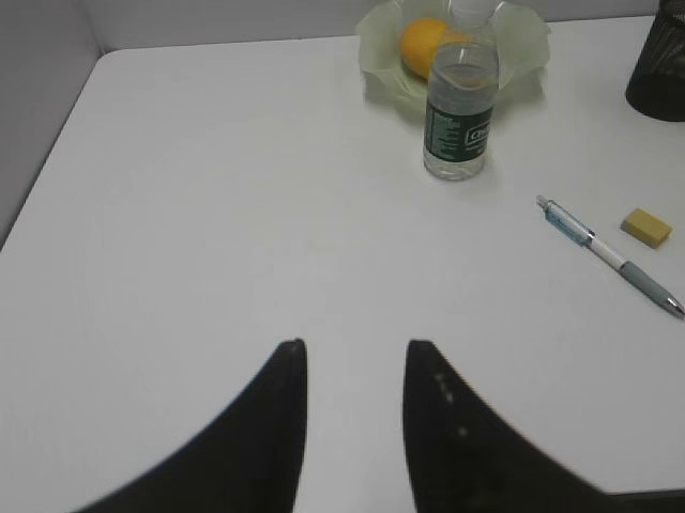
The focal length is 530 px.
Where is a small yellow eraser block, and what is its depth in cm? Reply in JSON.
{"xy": [647, 228], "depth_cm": 44.0}
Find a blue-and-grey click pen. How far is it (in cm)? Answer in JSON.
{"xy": [611, 257], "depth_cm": 42.5}
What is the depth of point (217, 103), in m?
0.608
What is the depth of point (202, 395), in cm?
37.2
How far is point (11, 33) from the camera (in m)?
0.506
